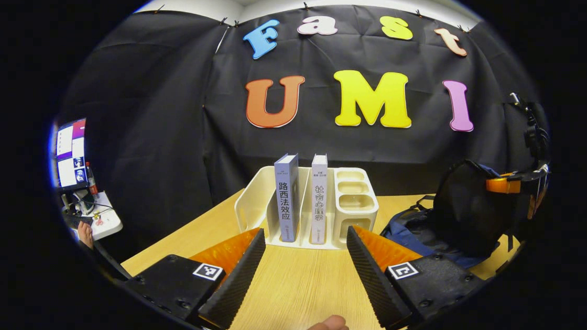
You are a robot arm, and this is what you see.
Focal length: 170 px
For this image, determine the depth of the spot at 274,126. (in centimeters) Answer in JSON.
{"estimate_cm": 72}

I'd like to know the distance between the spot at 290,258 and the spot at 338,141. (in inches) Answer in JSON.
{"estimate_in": 21}

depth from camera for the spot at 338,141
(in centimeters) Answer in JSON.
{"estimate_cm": 66}

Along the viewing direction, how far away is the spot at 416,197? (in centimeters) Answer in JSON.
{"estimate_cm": 59}

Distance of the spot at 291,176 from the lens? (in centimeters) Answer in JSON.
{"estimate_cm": 36}

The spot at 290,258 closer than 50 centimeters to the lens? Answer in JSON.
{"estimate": true}

